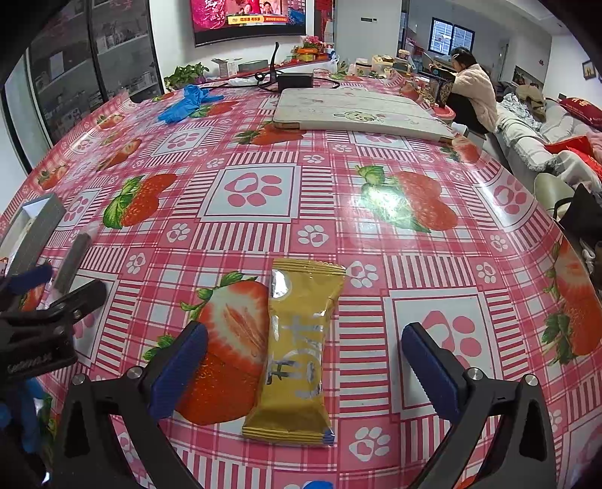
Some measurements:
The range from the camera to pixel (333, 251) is 14.3 cm.
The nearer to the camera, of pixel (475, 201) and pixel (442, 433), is pixel (442, 433).
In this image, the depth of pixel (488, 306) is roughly 11.4 cm.
